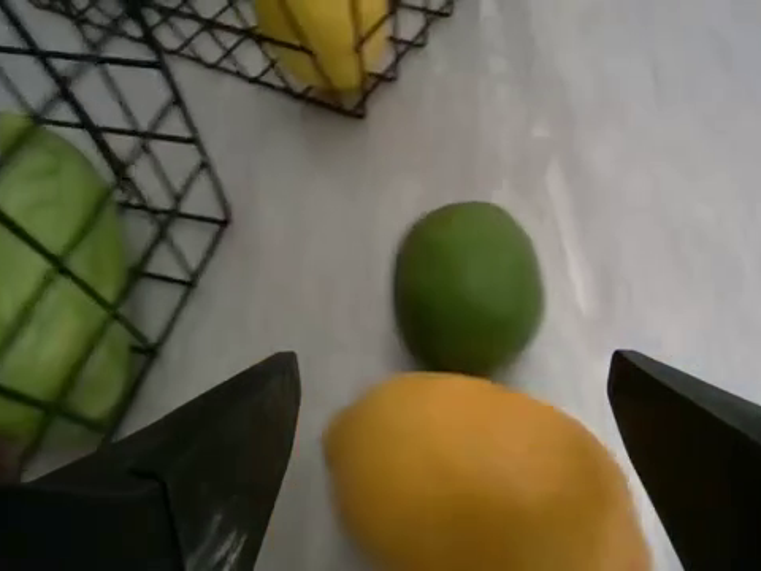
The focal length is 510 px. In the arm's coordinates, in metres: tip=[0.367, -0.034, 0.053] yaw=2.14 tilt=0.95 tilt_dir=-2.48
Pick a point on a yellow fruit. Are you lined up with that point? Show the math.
Yellow fruit: pixel (484, 473)
Where the gripper would land if lowered vertically: (457, 387)
Gap right in the picture ≈ 0.004 m
Gap up in the picture ≈ -0.019 m
Picture right, in the arm's axes = (cos(yaw), sin(yaw)) = (cos(2.14), sin(2.14)) = (-0.539, 0.842)
Picture up, in the arm's axes = (-sin(yaw), cos(yaw)) = (-0.842, -0.539)
Move = gap right * picture right + gap up * picture up = 0.004 * (-0.539, 0.842) + (-0.019) * (-0.842, -0.539) = (0.014, 0.014) m
Target = tip + move = (0.367, -0.034) + (0.014, 0.014) = (0.381, -0.020) m
Distance to move = sqrt(0.014^2 + 0.014^2) = 0.01980 m
Lined up (within 0.02 m)? 0.01980 < 0.02, so yes
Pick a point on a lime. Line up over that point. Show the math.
Lime: pixel (468, 286)
Where the gripper would land if lowered vertically: (457, 387)
Gap right in the picture ≈ 0.004 m
Gap up in the picture ≈ 0.030 m
Picture right, in the arm's axes = (cos(yaw), sin(yaw)) = (cos(2.14), sin(2.14)) = (-0.539, 0.842)
Picture up, in the arm's axes = (-sin(yaw), cos(yaw)) = (-0.842, -0.539)
Move = gap right * picture right + gap up * picture up = 0.004 * (-0.539, 0.842) + 0.030 * (-0.842, -0.539) = (-0.027, -0.013) m
Target = tip + move = (0.367, -0.034) + (-0.027, -0.013) = (0.340, -0.047) m
Distance to move = sqrt((-0.027)^2 + (-0.013)^2) = 0.030 m
Already lined up (within 0.02 m)? 0.030 >= 0.02, so no
